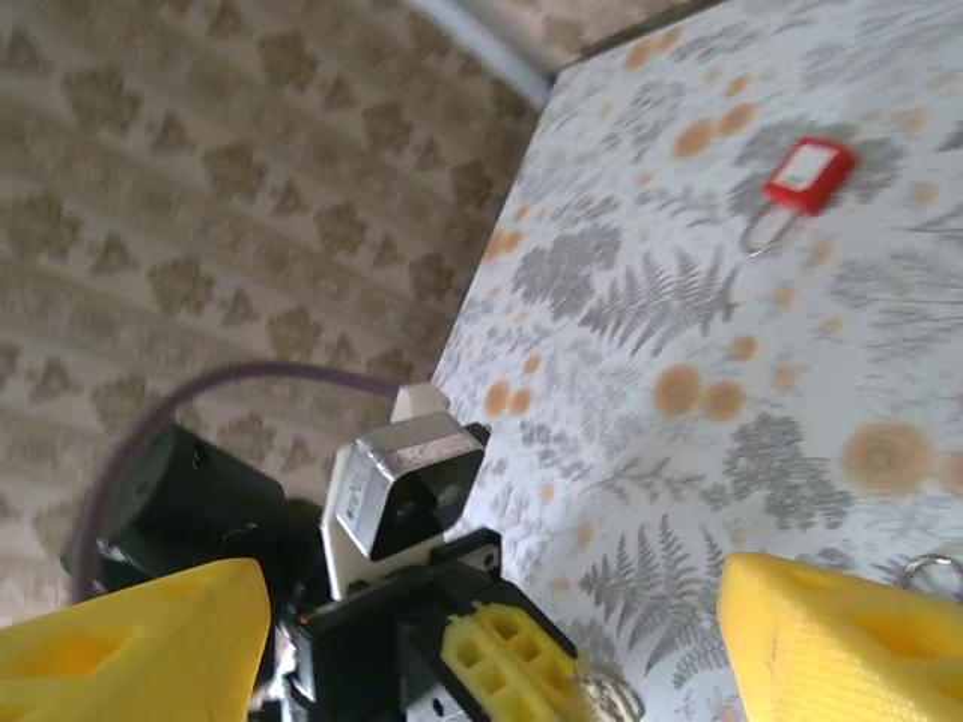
Which way is the small red square plastic padlock from the hand, and how far along each of the hand's axes in centimetres? Tell me briefly. Should be 22.3 cm to the right, 2.6 cm up and 33.6 cm forward.
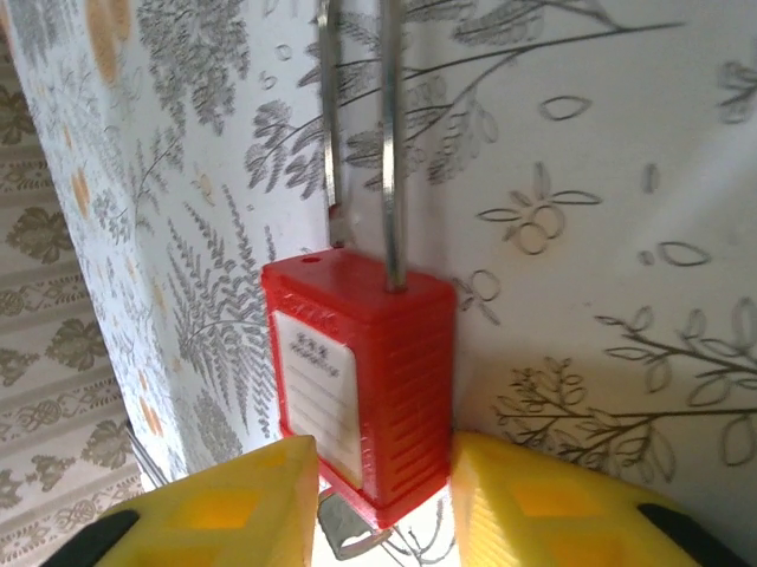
Which way is the padlock from the hand, and how far along each of the hand's axes in centimetres? Tell me briefly. Should be 0.4 cm to the left, 3.4 cm up and 0.5 cm back.
